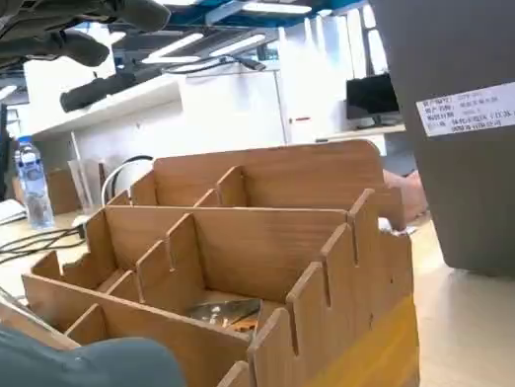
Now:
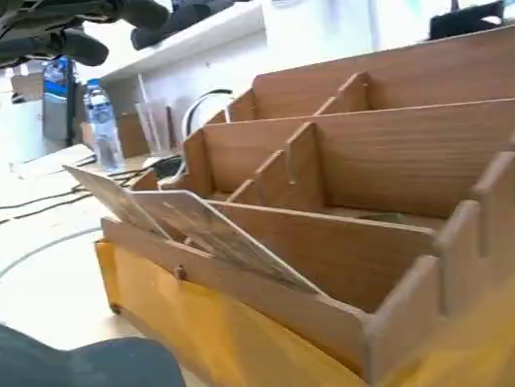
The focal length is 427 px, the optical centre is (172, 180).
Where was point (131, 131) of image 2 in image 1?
[63, 188]
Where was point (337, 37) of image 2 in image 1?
[247, 109]
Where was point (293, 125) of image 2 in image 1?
[176, 215]
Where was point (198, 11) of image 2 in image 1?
[125, 79]
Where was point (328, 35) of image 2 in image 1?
[238, 107]
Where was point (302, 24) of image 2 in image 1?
[214, 99]
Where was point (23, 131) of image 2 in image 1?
out of view
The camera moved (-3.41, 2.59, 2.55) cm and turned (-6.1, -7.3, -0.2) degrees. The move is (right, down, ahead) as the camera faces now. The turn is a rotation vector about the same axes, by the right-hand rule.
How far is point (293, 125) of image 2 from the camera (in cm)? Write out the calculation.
Same point in image 1: (176, 215)
Lens distortion: small
With the camera's turn undone = (176, 215) rotated by (6.1, 7.3, 0.2) degrees = (231, 170)
Disparity in x = 231 - 293 = -62 px
Pixels from centre = 231 - 172 = 59 px
Depth = (focal length * move right - pixels from centre * move ahead) / disparity = (427 * (-3.41) - 59 * 2.55) / (-62) = (-1456.07 - 150.45) / (-62) = -1606.52 / (-62) = 25.9 cm
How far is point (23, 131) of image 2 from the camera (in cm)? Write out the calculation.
Same point in image 1: out of view, so can't triangulate
Depth by eye ≈ 151.7 cm
